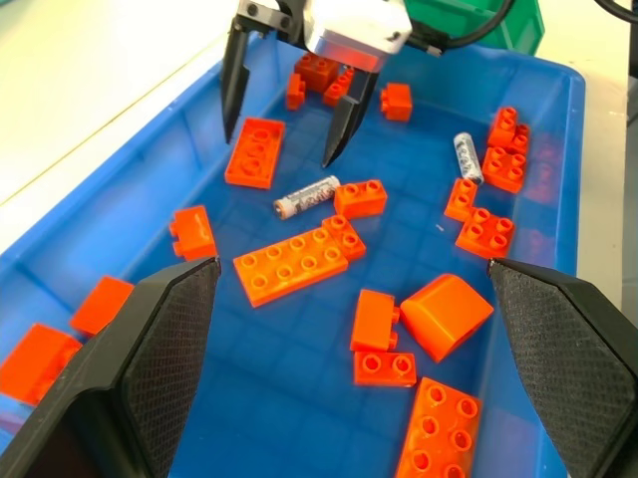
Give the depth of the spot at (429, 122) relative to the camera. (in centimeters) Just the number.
31.6
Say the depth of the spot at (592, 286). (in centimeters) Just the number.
7.2
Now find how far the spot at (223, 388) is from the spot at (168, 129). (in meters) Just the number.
0.145
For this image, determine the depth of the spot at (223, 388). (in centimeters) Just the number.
19.1
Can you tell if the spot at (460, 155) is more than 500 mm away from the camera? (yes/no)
no
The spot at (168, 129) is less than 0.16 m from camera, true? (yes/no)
no
